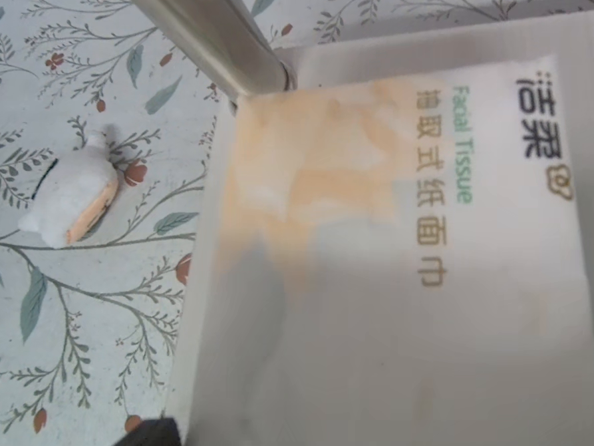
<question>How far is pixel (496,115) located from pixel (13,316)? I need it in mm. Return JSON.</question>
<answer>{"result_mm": 301}</answer>
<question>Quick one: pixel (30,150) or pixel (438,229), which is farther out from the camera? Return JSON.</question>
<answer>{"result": "pixel (30,150)"}</answer>
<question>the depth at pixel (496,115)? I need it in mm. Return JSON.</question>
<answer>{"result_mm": 97}</answer>
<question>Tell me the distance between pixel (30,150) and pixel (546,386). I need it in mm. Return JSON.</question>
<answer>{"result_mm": 356}</answer>
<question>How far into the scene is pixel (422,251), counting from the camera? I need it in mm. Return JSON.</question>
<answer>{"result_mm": 94}</answer>
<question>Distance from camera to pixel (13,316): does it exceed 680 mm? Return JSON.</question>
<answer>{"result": false}</answer>
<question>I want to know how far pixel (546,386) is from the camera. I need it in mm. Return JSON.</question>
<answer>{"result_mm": 79}</answer>
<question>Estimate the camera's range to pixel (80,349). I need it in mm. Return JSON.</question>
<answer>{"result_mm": 278}</answer>
